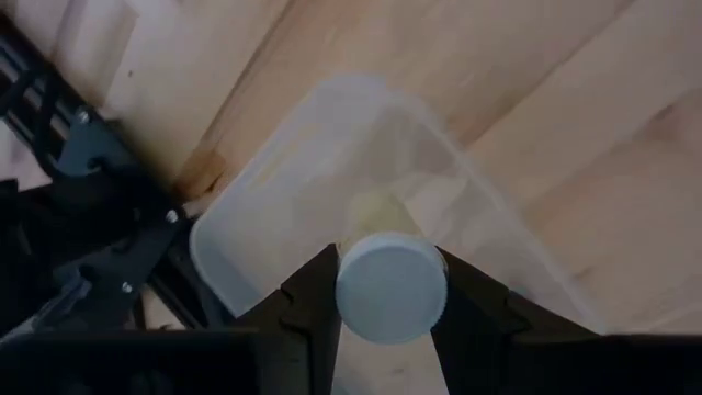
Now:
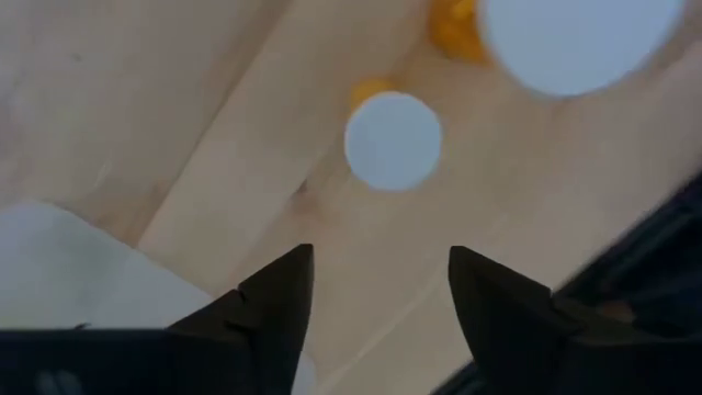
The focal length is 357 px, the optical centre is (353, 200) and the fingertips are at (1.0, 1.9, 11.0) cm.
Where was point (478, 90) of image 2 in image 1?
out of view
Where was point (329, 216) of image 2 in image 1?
[685, 145]
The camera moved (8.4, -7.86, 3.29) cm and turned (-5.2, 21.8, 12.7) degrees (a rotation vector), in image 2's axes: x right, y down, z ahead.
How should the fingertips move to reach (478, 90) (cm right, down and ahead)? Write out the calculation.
Match in image 1: out of view, so can't triangulate
Depth ≈ 14.9 cm
Right of the camera = (x − centre x) × depth / focal length = (478 − 353) × 14.9 / 357 = 5.2 cm
Down from the camera = (y − centre y) × depth / focal length = (90 − 200) × 14.9 / 357 = -4.6 cm
Offset = (right, down, depth) − fingertips = (5.2, -4.6, 14.9) − (1.0, 1.9, 11.0) = (4.2, -6.5, 3.9) cm
Would closing now pinch that exact spot? no
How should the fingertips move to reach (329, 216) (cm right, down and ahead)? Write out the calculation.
Match in image 1: (685, 145)
Lens distortion: small
Corrected for the turn = (685, 145) rotated by (5.2, -21.8, -12.7) degrees = (478, 81)
Shift in x = 478 − 329 = 149 px
Pixels from centre = 478 − 353 = 125 px
Depth = (focal length × move right − pixels from centre × move ahead) / shift = (357 × 8.4 − 125 × 3.29) / 149 = (2998.8 − 411.25) / 149 = 2587.55 / 149 = 17.4 cm
Right of the camera = (x − centre x) × depth / focal length = (329 − 353) × 17.4 / 357 = -1.2 cm
Down from the camera = (y − centre y) × depth / focal length = (216 − 200) × 17.4 / 357 = 0.8 cm
Offset = (right, down, depth) − fingertips = (-1.2, 0.8, 17.4) − (1.0, 1.9, 11.0) = (-2.2, -1.1, 6.4) cm
Would closing now pinch that exact spot? no
